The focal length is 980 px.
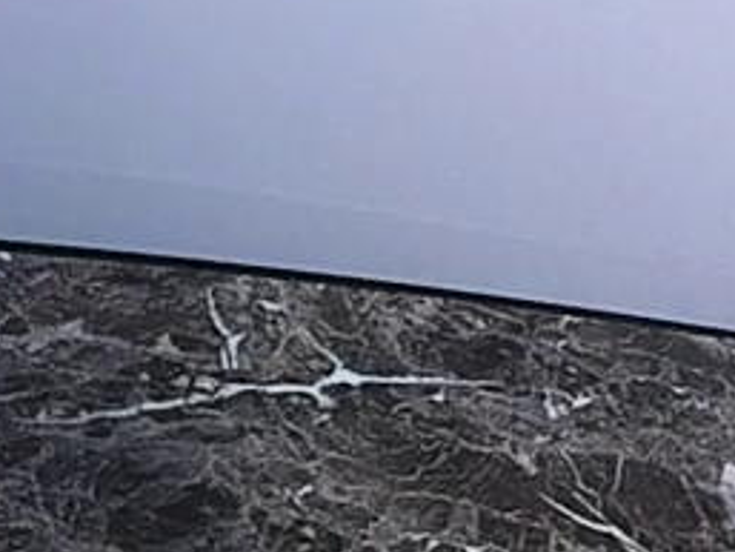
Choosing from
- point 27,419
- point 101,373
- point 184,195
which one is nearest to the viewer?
point 27,419

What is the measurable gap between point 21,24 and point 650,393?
46.3cm

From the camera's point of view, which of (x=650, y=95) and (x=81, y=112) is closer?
(x=81, y=112)

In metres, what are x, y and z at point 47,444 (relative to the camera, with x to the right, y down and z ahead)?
(-0.156, 0.081, 0.455)

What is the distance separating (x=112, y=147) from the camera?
573 mm

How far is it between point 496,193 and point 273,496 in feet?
0.914

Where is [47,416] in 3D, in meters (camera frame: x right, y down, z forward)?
(-0.160, 0.069, 0.470)

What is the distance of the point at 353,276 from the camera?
0.672 metres

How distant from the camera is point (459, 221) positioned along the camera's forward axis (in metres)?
0.665

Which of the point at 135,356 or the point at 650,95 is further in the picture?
the point at 650,95

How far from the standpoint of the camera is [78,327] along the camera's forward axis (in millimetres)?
527

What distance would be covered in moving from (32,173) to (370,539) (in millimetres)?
297

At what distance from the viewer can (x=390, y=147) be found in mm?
617

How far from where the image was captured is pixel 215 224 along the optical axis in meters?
0.622

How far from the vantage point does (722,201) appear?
70.5cm

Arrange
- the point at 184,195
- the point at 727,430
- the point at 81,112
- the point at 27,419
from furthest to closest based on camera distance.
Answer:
1. the point at 727,430
2. the point at 184,195
3. the point at 81,112
4. the point at 27,419

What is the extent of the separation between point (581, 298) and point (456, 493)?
0.260 meters

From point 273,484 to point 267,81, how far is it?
23.7cm

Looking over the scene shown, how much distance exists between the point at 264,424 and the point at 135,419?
6.9 cm

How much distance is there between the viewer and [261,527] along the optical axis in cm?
45.8

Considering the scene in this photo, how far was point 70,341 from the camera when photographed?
0.517m

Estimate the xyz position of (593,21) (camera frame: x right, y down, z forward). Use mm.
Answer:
(143, -159, 593)

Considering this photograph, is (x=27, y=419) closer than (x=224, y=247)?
Yes
